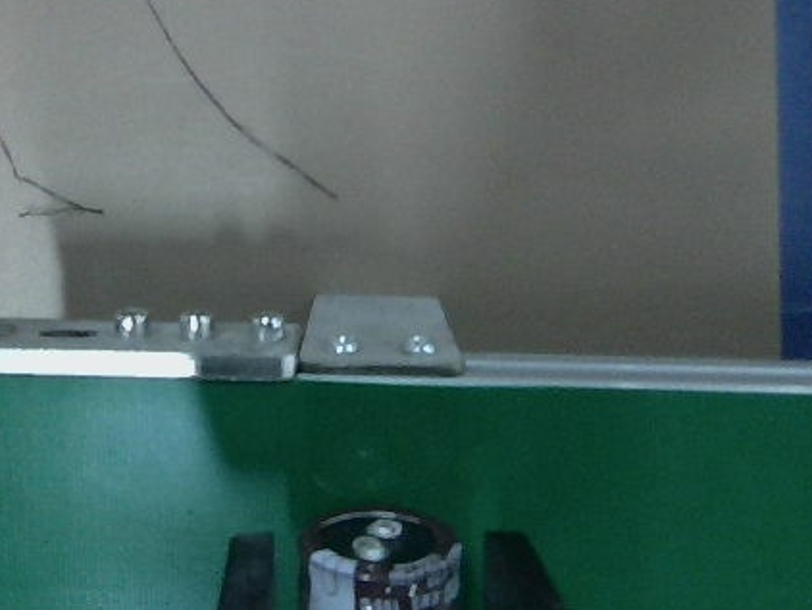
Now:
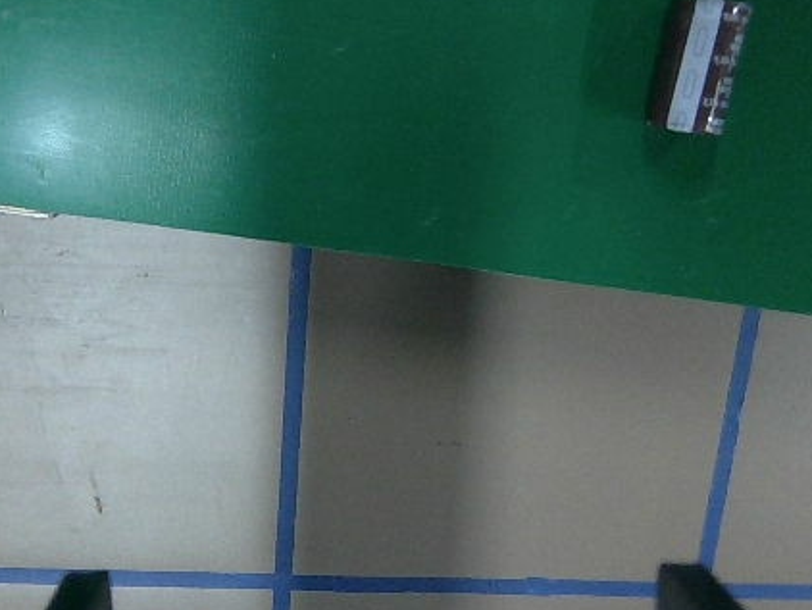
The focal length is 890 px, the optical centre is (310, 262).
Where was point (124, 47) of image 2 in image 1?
out of view
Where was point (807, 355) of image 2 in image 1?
out of view
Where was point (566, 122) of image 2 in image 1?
out of view
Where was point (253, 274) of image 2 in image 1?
out of view
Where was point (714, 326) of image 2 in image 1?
out of view
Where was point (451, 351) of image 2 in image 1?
out of view
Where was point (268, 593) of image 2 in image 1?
out of view
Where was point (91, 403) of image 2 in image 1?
out of view
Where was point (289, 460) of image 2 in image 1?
out of view
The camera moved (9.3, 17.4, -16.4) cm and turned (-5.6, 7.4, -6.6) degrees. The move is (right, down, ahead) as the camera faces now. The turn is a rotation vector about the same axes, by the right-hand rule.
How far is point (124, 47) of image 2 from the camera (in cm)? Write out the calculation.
In image 1: out of view, so can't triangulate
Depth ≈ 36.4 cm
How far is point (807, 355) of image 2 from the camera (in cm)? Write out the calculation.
In image 1: out of view, so can't triangulate
Depth ≈ 48.3 cm
